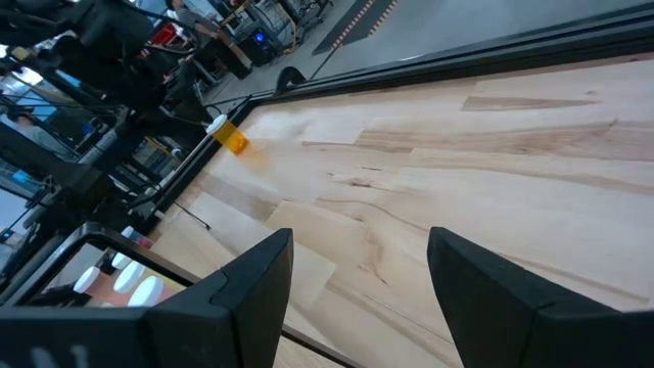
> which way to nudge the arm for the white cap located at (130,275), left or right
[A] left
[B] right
[A] left
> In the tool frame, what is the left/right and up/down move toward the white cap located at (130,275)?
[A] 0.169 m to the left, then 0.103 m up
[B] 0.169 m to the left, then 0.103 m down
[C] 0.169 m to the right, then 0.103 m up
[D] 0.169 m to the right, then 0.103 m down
[B] 0.169 m to the left, then 0.103 m down
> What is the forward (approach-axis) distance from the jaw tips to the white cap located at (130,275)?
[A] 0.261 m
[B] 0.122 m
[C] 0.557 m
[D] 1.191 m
[B] 0.122 m
